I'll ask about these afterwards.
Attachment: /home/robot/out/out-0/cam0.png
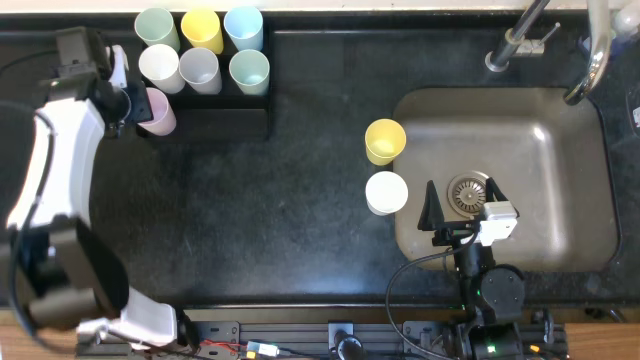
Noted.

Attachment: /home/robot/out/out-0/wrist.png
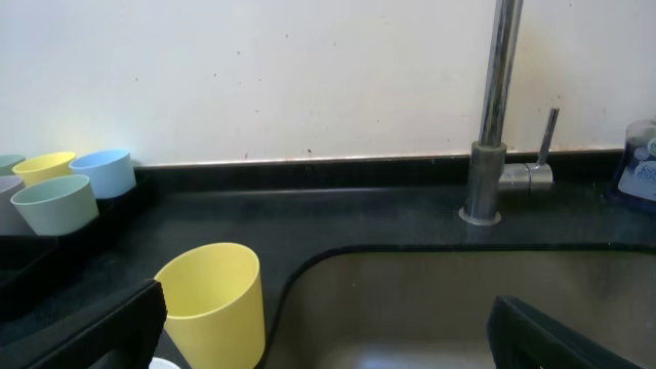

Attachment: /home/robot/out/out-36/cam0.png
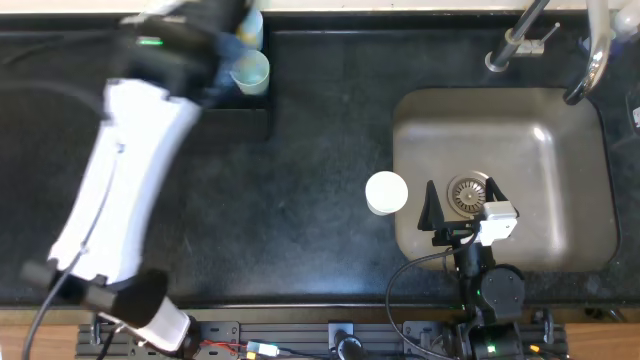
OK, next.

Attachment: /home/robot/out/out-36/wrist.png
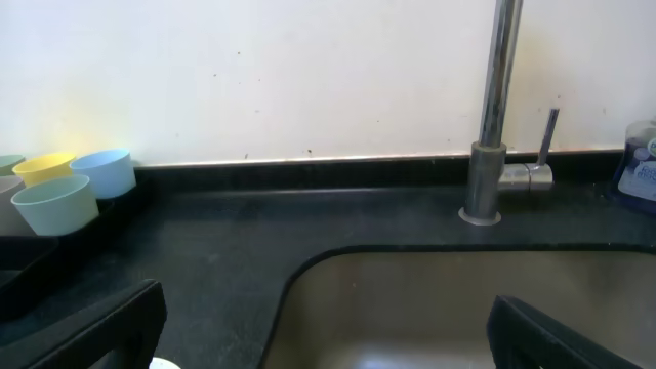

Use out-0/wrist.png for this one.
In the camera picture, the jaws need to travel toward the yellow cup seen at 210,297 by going down.
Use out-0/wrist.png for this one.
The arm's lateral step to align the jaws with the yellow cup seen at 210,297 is 0.095 m left.
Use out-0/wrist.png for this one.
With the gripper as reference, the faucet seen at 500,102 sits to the right.
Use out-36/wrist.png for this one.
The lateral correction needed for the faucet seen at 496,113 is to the right.
